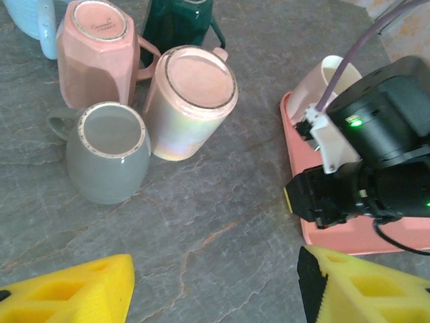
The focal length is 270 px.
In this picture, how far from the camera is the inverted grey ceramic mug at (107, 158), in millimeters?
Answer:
roughly 206 mm
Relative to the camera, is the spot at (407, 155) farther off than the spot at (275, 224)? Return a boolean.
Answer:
false
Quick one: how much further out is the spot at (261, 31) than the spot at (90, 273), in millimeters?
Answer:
roughly 430 mm
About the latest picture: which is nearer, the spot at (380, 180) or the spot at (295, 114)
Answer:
the spot at (380, 180)
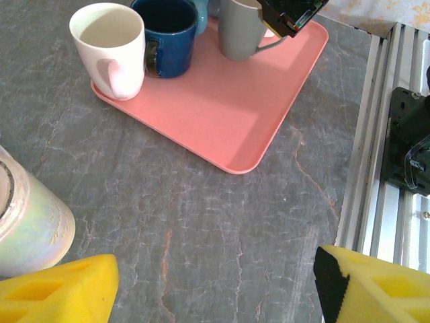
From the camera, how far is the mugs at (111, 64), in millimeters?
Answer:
roughly 290 mm
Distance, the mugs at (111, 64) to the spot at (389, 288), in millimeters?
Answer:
roughly 307 mm
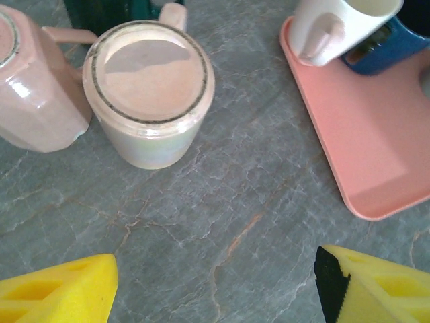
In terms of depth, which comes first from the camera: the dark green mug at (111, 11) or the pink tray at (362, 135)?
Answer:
the dark green mug
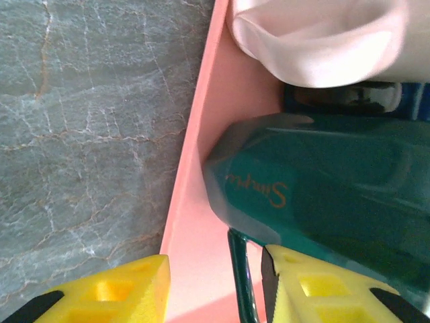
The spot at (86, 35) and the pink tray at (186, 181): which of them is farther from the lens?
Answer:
the pink tray at (186, 181)
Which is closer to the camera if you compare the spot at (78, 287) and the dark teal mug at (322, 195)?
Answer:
the spot at (78, 287)
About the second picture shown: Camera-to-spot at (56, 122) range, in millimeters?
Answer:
roughly 352 mm
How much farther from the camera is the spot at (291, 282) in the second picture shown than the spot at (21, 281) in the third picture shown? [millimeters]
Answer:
228 mm
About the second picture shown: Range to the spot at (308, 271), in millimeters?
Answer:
roughly 306 mm
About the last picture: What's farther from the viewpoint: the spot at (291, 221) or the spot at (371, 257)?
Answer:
the spot at (291, 221)
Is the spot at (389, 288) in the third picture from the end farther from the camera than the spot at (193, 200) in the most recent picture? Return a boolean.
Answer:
false
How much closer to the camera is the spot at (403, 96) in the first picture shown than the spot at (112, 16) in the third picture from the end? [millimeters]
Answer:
146 mm
